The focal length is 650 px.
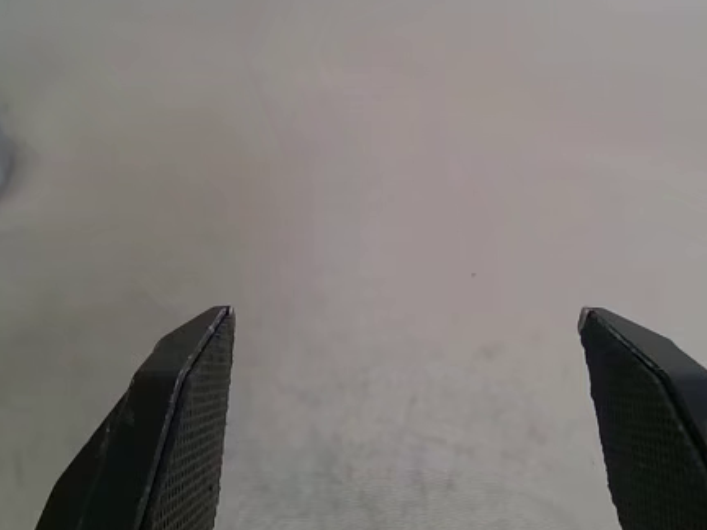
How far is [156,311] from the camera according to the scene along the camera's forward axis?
0.236m

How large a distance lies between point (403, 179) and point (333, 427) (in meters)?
0.141

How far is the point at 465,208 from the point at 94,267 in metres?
0.158

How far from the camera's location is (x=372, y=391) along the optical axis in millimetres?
208

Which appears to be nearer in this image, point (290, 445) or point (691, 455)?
point (691, 455)

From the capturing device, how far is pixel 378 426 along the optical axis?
19.8 cm

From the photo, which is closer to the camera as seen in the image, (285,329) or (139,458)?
(139,458)

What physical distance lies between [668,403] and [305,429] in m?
0.133

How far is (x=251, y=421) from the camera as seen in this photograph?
20.1 centimetres

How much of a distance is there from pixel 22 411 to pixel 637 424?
7.41 inches

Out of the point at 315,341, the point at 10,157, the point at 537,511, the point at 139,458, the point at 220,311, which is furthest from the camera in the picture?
the point at 10,157

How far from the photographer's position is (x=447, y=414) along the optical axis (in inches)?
7.88

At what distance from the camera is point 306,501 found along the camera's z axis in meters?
0.179

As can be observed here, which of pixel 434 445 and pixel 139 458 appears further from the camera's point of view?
pixel 434 445

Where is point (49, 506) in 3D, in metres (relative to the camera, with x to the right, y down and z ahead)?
(-0.032, 0.025, 0.067)

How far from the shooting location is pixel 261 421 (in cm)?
20.1

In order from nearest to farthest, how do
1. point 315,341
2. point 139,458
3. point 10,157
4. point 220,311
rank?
point 139,458
point 220,311
point 315,341
point 10,157

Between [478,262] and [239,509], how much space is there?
0.131 meters

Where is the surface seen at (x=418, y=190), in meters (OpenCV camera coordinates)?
(0.029, -0.034, 0.294)

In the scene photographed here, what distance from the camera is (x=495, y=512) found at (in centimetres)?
17.5

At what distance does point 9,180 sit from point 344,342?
202 millimetres

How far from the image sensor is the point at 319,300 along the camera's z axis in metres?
0.241

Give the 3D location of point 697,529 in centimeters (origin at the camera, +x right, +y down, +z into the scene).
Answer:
(3.8, 2.9, 7.2)
